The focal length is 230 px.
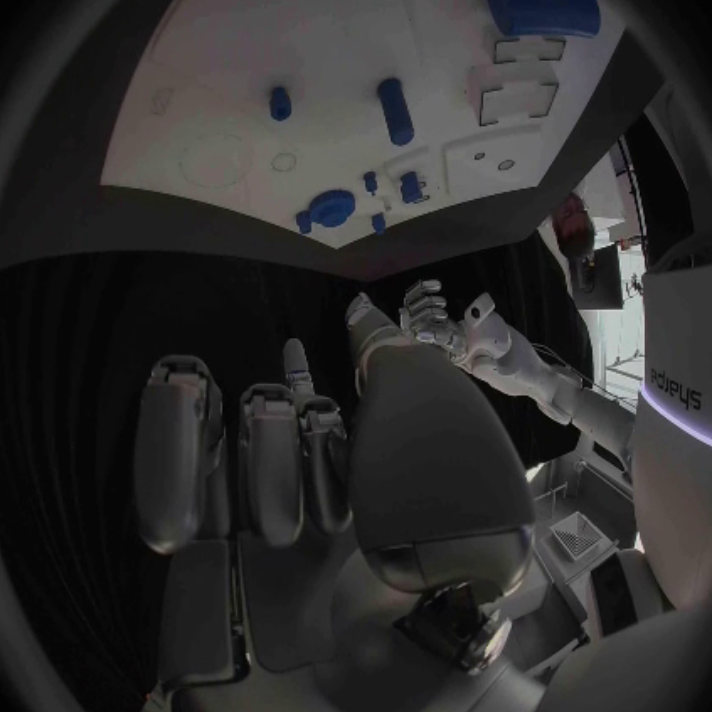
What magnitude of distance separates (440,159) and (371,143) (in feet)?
0.294

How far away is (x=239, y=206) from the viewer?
8.50 inches

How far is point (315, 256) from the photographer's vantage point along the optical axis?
0.456 m

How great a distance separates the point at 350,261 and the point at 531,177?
16.47 inches

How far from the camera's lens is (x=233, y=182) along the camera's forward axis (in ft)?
0.579

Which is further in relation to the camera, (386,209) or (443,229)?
(443,229)

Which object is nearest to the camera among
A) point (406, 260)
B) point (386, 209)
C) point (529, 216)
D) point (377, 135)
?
point (377, 135)

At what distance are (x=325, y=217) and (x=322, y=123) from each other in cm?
14.1

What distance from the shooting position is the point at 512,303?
1.283 meters

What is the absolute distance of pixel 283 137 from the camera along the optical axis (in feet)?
0.483

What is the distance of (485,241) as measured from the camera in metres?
0.561

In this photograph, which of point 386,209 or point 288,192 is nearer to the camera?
point 288,192

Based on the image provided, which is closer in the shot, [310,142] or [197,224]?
[310,142]

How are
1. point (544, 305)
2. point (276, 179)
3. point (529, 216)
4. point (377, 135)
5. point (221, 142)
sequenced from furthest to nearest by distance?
point (544, 305), point (529, 216), point (276, 179), point (377, 135), point (221, 142)

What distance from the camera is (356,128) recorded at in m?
0.147

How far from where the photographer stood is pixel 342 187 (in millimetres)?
245

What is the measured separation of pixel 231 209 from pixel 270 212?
5.0 cm

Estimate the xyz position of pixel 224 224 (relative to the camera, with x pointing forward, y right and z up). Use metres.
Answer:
(0.240, -0.165, 0.135)

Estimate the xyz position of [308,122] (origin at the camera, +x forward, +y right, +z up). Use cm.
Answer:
(12.8, -3.3, 13.5)

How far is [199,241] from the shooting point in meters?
0.248

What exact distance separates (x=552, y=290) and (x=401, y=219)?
4.331ft

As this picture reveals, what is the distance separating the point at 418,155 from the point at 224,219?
231mm

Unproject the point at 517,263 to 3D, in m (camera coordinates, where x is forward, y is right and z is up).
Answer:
(1.222, 1.059, 0.498)
